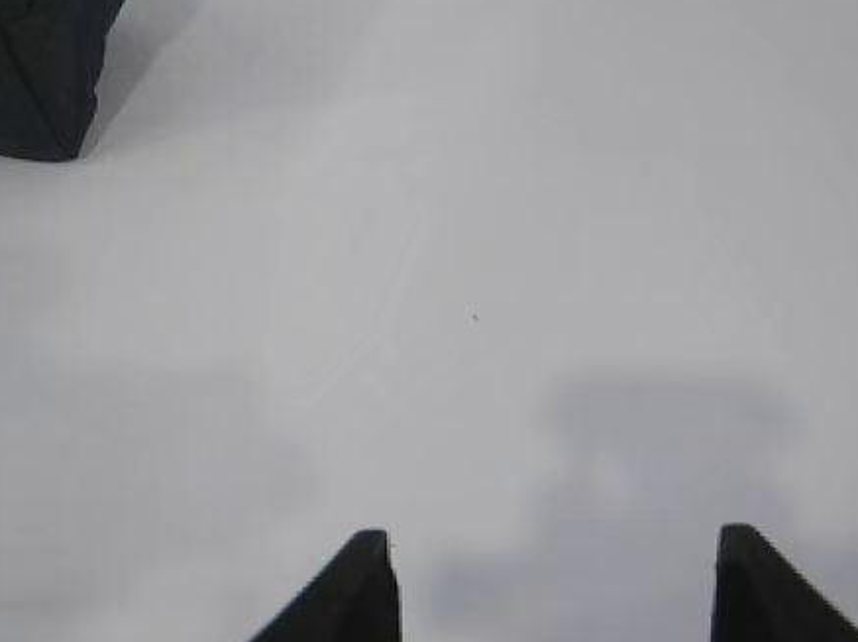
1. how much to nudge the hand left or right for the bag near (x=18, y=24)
208mm to the left
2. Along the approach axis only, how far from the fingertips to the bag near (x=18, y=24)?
321mm
